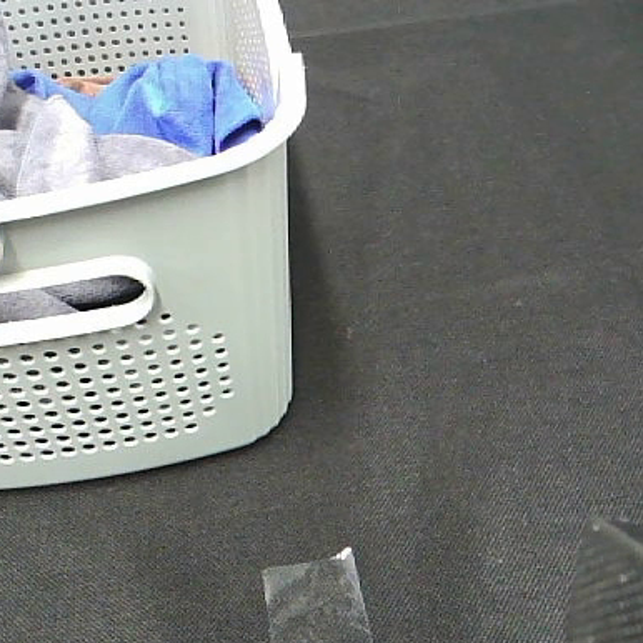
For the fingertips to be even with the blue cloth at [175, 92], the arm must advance 0.435 metres.
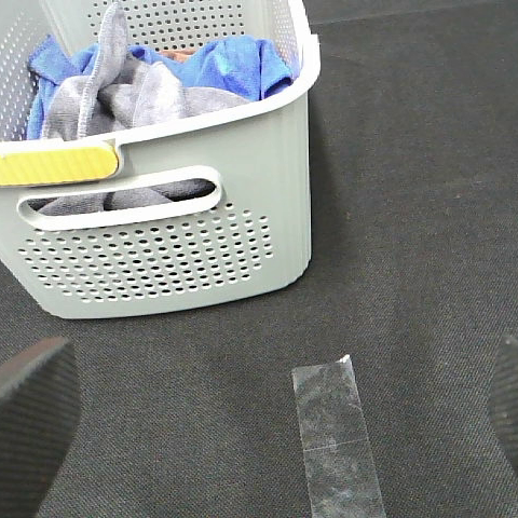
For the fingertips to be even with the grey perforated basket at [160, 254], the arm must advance 0.239 metres.
